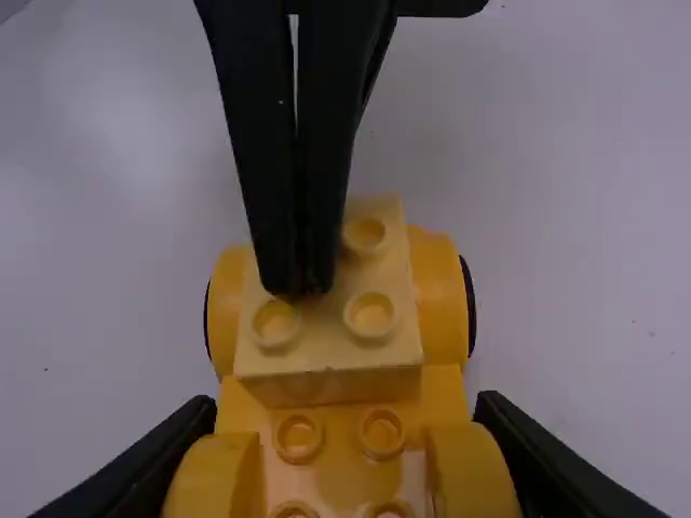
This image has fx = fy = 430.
Give the distance from the end effector fingertips to the pale block at (324, 343).
around 30 mm
